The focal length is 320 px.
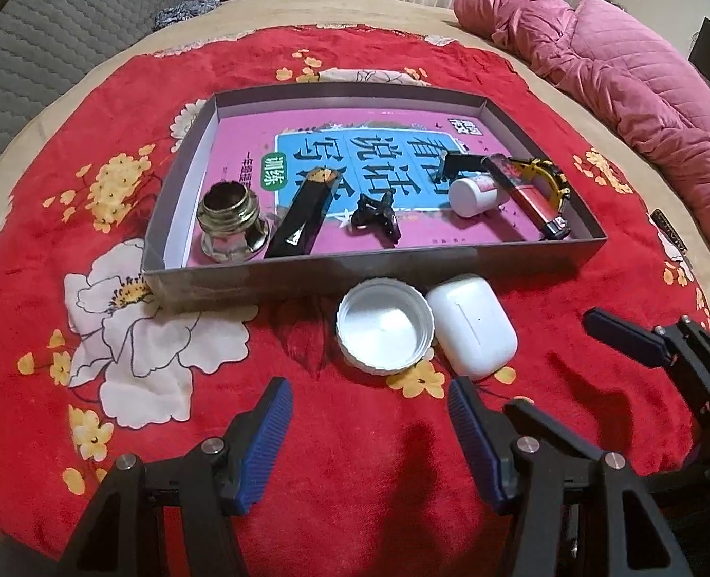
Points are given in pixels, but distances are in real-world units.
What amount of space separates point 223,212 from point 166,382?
93 mm

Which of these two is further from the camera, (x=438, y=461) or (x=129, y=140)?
(x=129, y=140)

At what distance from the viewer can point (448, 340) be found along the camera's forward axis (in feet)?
0.525

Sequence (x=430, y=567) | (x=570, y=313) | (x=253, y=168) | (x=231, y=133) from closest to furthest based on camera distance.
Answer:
(x=430, y=567)
(x=570, y=313)
(x=253, y=168)
(x=231, y=133)

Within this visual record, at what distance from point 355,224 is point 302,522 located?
0.167m

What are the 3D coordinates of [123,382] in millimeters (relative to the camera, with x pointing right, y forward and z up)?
(-124, 129, -48)

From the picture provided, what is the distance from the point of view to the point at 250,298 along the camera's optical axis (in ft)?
0.543

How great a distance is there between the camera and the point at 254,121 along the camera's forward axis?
0.869 feet

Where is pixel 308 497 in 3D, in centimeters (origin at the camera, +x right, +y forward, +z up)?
(-2.2, 11.6, -9.1)

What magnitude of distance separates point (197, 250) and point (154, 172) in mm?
114

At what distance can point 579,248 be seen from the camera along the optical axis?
17.8 cm

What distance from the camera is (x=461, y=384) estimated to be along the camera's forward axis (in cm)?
10.6

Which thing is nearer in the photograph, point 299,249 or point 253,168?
point 299,249

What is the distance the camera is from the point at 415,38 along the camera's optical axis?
486mm

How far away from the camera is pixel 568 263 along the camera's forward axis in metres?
0.195

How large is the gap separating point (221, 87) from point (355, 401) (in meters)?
0.370

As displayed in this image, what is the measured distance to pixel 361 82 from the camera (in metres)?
0.274

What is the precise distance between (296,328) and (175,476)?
0.110 meters

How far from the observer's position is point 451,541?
0.107 m

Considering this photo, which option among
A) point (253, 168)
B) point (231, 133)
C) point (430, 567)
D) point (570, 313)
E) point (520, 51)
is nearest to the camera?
point (430, 567)

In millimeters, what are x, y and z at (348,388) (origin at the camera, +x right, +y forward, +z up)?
(-4, 152, -50)

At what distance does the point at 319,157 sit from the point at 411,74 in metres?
0.249

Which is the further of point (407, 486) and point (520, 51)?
point (520, 51)
